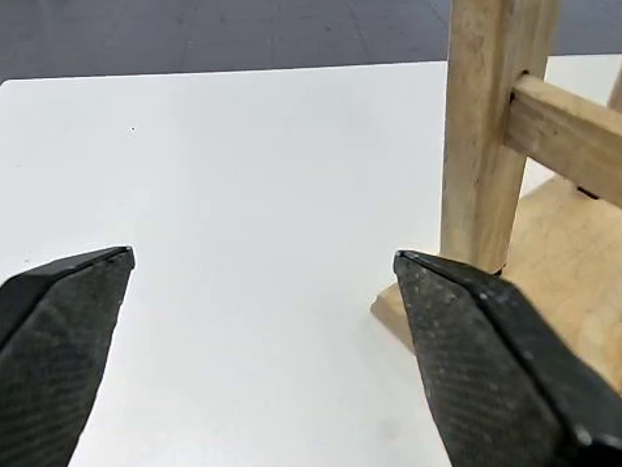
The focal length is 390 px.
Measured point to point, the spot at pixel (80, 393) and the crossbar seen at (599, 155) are 16.3 centimetres apart.
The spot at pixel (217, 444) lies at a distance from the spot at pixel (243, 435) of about 1.4 centimetres.
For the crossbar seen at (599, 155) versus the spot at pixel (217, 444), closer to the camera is the crossbar seen at (599, 155).
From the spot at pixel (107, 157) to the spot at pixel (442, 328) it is 35.0 centimetres.
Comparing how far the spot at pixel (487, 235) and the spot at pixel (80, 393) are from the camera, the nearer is the spot at pixel (80, 393).
